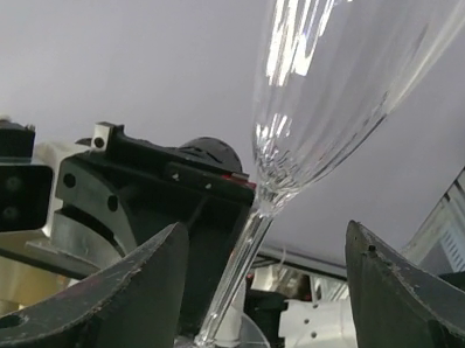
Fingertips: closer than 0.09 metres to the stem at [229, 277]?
Yes
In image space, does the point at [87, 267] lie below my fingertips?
Yes
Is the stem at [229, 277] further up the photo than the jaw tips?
No
